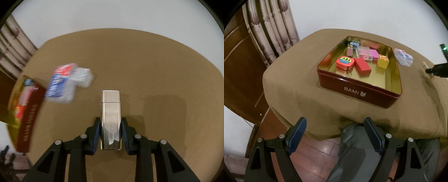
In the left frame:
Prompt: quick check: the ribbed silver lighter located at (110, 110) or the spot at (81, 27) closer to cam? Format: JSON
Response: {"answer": "ribbed silver lighter located at (110, 110)"}

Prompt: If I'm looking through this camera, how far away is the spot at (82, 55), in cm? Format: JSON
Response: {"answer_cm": 23.2}

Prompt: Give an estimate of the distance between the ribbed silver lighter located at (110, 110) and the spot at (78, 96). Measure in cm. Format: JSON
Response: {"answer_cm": 9.7}

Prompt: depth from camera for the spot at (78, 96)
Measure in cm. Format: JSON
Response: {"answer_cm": 17.9}

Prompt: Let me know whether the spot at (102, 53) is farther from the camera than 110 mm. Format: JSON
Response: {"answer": true}

